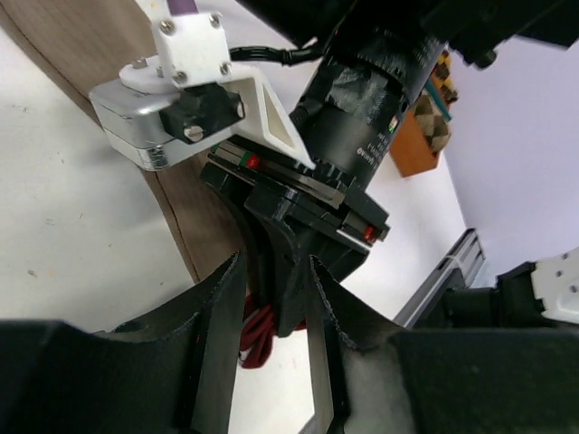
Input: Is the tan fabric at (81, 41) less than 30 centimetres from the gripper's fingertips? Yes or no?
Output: yes
